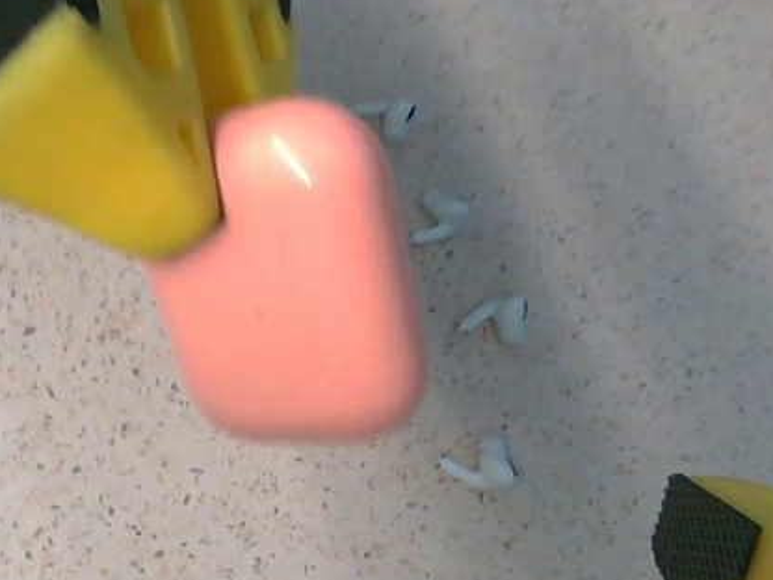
TCP to the salmon-pink charging case at x=290, y=276 along tool axis - 2.7 cm
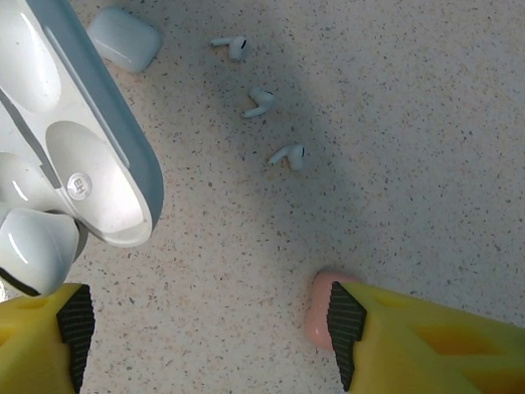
TCP to the loose earbuds at x=259, y=103 along tool axis - 26.0 cm
